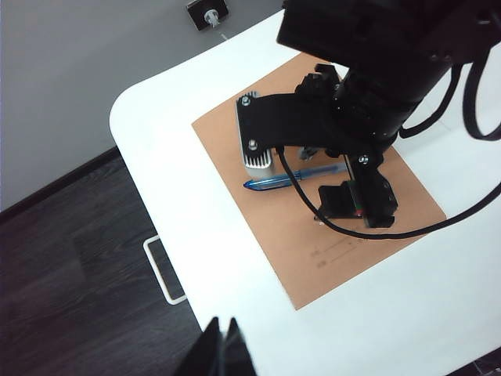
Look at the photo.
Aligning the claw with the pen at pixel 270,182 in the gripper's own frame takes 0.021m right and 0.108m down.
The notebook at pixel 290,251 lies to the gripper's right.
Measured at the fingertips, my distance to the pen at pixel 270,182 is 0.309m.
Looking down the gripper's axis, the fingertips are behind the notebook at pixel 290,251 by 0.244m.
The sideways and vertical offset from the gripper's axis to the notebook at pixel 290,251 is 0.043m right and 0.170m down.
